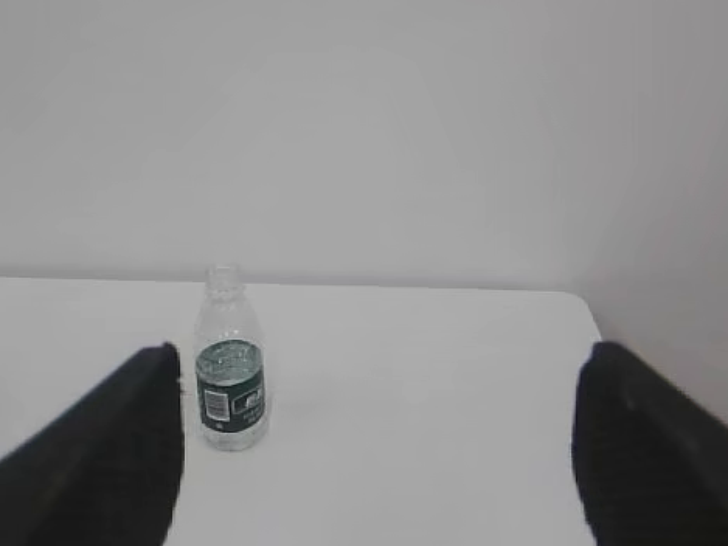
Locate the bottle and estimate the distance from the camera (inches). Answer "unknown" if you can't see it. -> (227,382), 26.1in
What's the depth to pixel (558,355)? Measure in inches. -> Depth: 32.7in.
